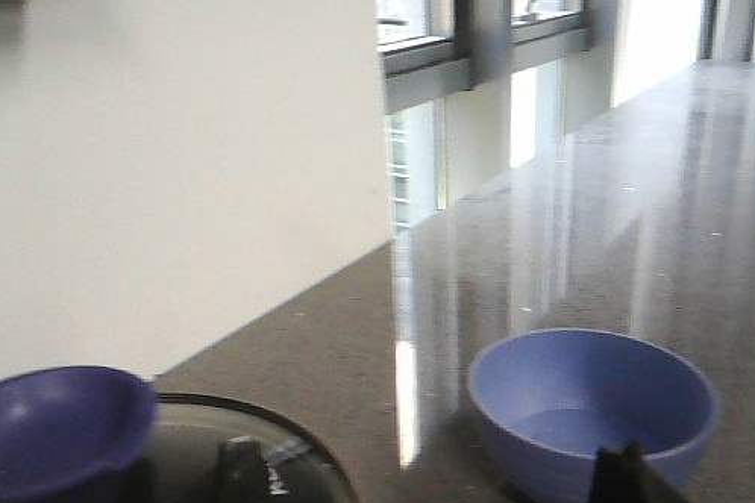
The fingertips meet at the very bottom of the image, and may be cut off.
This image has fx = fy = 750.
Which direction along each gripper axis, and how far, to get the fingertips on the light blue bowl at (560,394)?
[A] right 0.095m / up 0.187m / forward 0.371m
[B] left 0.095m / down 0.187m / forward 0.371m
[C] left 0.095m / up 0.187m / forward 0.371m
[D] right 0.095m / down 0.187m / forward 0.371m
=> [D] right 0.095m / down 0.187m / forward 0.371m
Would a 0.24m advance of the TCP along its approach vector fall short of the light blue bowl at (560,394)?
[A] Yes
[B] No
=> [A] Yes
